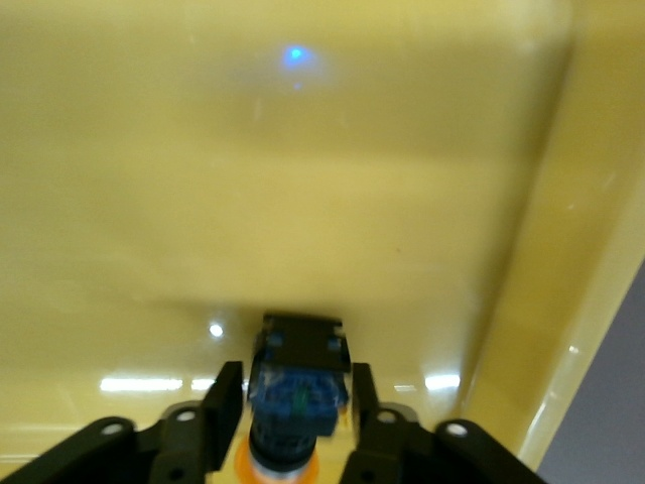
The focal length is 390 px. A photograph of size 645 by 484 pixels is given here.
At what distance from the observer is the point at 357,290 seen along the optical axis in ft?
0.52

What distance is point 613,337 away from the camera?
17.4 centimetres

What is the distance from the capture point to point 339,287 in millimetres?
159

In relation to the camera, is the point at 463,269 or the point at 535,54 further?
the point at 463,269

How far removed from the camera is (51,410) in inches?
7.44

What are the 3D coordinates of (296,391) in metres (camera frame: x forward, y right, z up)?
(0.141, -0.010, -0.054)

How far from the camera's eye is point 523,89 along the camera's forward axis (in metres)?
0.12

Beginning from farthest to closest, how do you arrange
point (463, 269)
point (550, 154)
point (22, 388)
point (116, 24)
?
point (22, 388), point (463, 269), point (550, 154), point (116, 24)

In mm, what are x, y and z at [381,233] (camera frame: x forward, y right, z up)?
(147, 21, 4)

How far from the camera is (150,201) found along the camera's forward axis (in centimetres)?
13.8

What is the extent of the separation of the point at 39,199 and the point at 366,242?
11.8 cm

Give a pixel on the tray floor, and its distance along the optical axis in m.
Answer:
[301,152], 0.132 m

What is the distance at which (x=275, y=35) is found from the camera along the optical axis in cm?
11.4

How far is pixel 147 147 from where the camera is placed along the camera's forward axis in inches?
5.09

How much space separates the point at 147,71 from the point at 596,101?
13.7cm

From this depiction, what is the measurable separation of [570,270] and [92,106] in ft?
0.56
